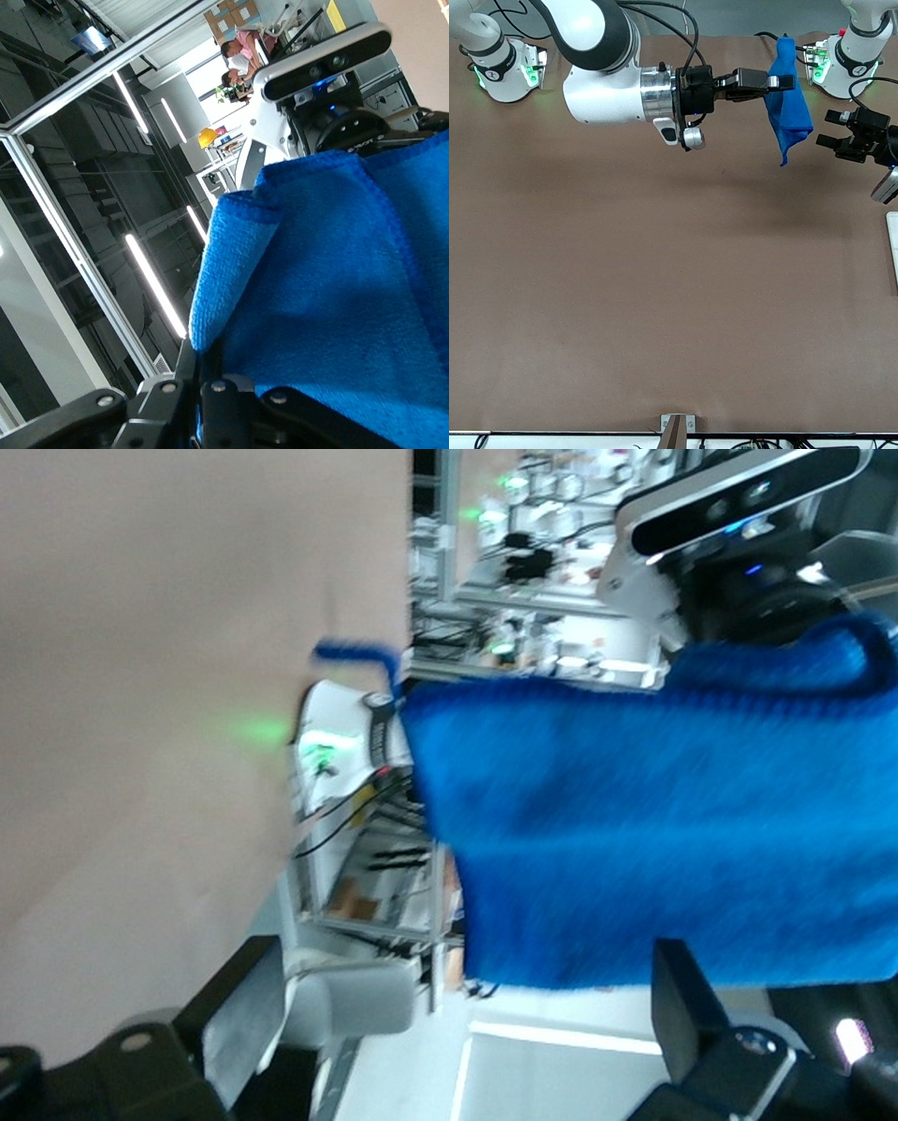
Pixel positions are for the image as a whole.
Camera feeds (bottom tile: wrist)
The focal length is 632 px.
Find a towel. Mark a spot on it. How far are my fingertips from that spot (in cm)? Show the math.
Where the fingertips would meet: pixel (468, 975), depth ~ 16.4 cm
Towel: pixel (684, 812), depth ~ 19.8 cm
Forward = object depth - fingertip depth = 19.8 - 16.4 = 3.4 cm
Right of the fingertips ~ 6.6 cm
Down from the fingertips ~ -3.9 cm
Straight-line distance = sqrt(forward**2 + right**2 + down**2) = sqrt(3.4**2 + 6.6**2 + (-3.9)**2) = 8.4 cm
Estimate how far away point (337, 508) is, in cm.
107.1
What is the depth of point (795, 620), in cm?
26.8
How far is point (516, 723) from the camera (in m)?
0.199
